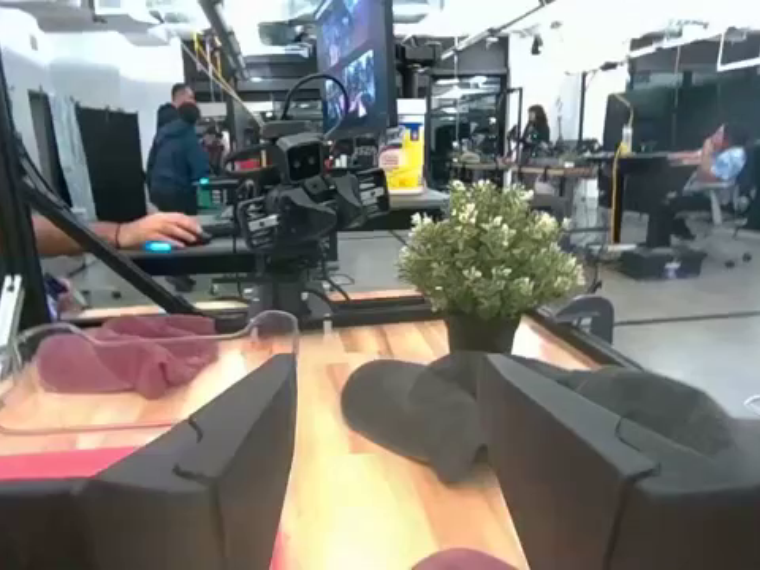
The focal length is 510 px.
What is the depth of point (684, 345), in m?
2.897
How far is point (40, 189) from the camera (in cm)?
69.5
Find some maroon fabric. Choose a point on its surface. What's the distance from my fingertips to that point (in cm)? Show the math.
Where the fingertips would meet: at (394, 375), depth ≈ 10.9 cm
Maroon fabric: at (89, 364), depth ≈ 59.6 cm
Ahead = object depth − fingertip depth = 59.6 − 10.9 = 48.7 cm
Right of the fingertips ≈ -30.8 cm
Down from the fingertips ≈ 7.1 cm
Distance = √(ahead² + right² + down²) = √(48.7² + (-30.8)² + 7.1²) = 58.1 cm
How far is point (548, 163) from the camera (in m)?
5.241
